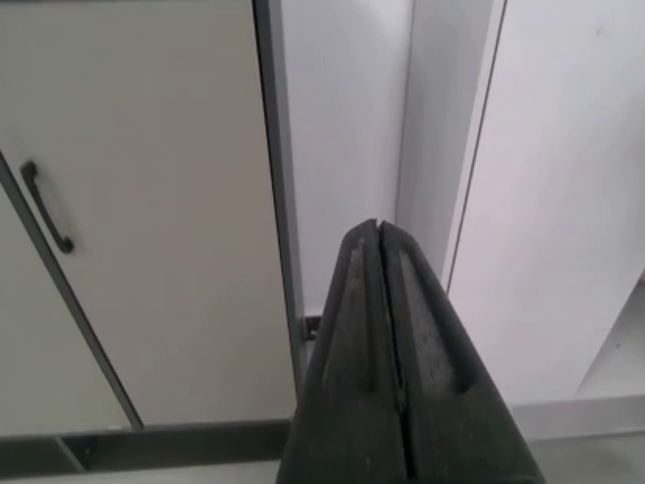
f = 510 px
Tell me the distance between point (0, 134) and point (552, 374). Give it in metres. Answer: Estimated: 0.763 metres.
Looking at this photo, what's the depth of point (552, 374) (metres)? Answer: Around 0.756 metres.
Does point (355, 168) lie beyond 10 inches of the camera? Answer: Yes.
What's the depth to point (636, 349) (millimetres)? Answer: Depth: 868 millimetres.
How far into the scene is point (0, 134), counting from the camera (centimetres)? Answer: Roughly 46.0 centimetres.
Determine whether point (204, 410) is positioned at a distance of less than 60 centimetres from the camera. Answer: No.
